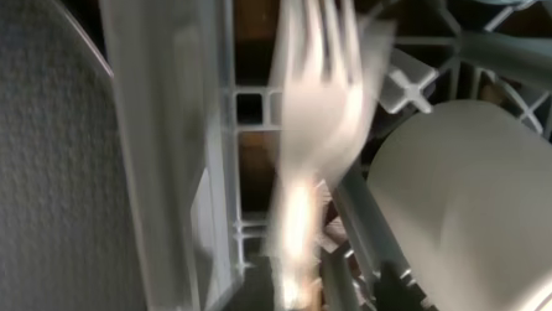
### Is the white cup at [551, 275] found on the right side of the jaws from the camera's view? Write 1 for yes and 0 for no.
1

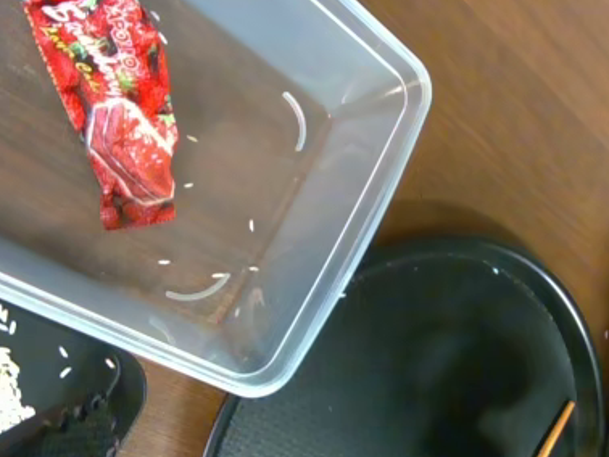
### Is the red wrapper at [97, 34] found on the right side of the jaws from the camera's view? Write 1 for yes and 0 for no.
0

